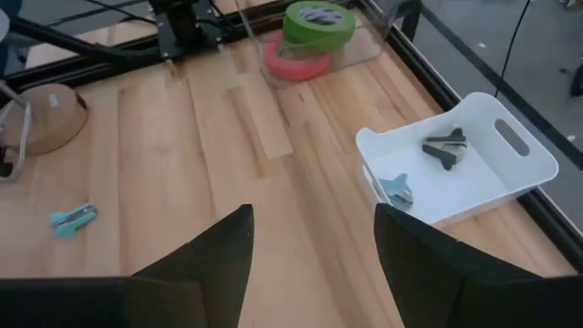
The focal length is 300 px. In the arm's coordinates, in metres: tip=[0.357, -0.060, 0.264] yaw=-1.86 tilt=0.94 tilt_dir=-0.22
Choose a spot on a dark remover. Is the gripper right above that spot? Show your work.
Dark remover: at (447, 145)
Spot straight below the gripper: (321, 312)
Offset right in the picture ≈ 0.191 m
Offset up in the picture ≈ 0.208 m
Picture right, in the arm's axes = (cos(yaw), sin(yaw)) = (cos(-1.86), sin(-1.86)) = (-0.285, -0.958)
Picture up, in the arm's axes = (-sin(yaw), cos(yaw)) = (0.958, -0.285)
Move = offset right * picture right + offset up * picture up = 0.191 * (-0.285, -0.958) + 0.208 * (0.958, -0.285) = (0.145, -0.242) m
New position = tip + move = (0.357, -0.060) + (0.145, -0.242) = (0.502, -0.302) m
Distance to move = sqrt(0.145^2 + (-0.242)^2) = 0.282 m
Lined up (within 0.02 m)? 0.282 >= 0.02, so no
